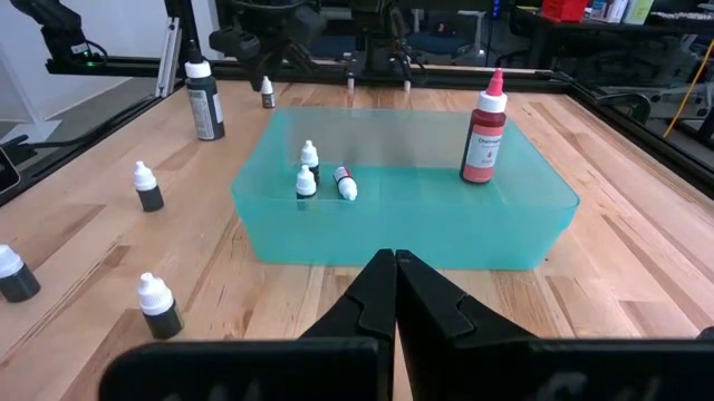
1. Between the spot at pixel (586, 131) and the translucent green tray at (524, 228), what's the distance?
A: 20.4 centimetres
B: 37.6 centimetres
B: 37.6 centimetres
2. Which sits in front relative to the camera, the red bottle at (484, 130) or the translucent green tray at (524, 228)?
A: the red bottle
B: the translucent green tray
B: the translucent green tray
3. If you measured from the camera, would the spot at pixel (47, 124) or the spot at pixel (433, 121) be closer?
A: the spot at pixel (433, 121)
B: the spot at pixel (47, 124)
A: the spot at pixel (433, 121)
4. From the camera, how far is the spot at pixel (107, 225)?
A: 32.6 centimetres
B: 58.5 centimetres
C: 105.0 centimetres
A: 32.6 centimetres
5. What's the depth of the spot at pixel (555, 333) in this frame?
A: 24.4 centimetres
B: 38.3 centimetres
A: 24.4 centimetres
